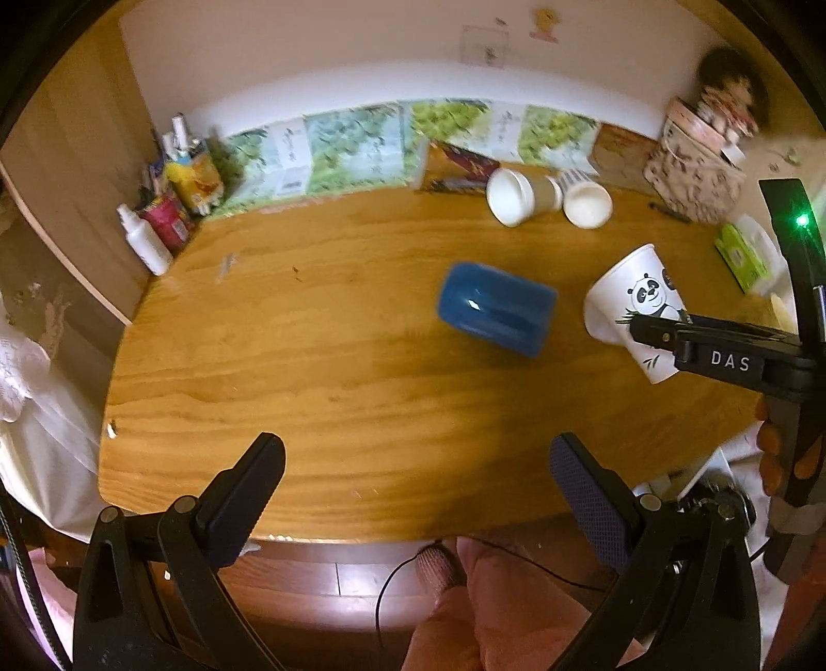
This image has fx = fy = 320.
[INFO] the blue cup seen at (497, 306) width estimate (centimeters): 6
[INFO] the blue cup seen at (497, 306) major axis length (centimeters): 10
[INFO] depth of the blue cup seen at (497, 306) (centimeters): 26
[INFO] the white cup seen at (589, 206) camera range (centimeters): 36
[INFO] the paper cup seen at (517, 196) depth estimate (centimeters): 34
